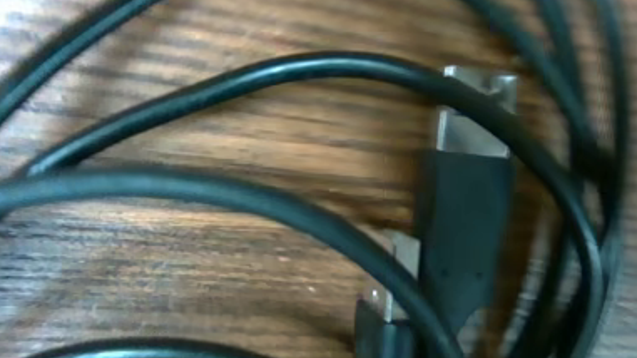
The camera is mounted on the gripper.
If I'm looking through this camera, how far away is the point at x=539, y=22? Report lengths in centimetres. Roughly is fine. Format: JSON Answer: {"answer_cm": 9}
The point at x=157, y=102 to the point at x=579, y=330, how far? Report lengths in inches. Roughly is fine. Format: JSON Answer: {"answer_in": 3}
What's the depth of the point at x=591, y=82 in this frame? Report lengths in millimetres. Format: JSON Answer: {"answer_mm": 94}
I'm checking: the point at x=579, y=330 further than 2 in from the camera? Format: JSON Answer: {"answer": true}
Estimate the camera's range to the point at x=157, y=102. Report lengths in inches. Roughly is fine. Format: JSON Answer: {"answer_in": 3}
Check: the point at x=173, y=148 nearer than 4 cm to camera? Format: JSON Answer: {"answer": false}
